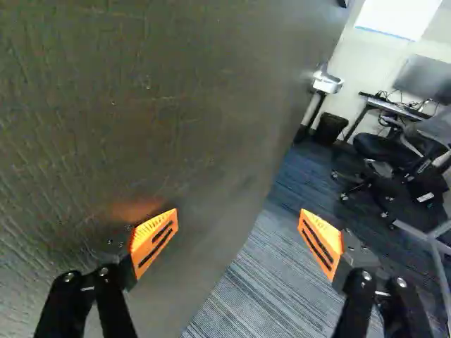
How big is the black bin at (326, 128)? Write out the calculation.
True span: about 31.2 cm
Endpoints: (318, 125), (339, 133)
Span in the image = sqrt((339 - 318)^2 + (133 - 125)^2) = 22 px
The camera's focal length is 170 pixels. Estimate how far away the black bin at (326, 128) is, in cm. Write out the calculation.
Distance from the camera = focal length * true span / span in the image = 170 * 31.2 / 22 = 241.1 cm
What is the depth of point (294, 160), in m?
2.072
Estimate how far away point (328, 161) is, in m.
2.194
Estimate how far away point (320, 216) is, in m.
1.432
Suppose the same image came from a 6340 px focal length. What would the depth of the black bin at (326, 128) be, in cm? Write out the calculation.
Distance from the camera = focal length * true span / span in the image = 6340 * 31.2 / 22 = 8991.3 cm
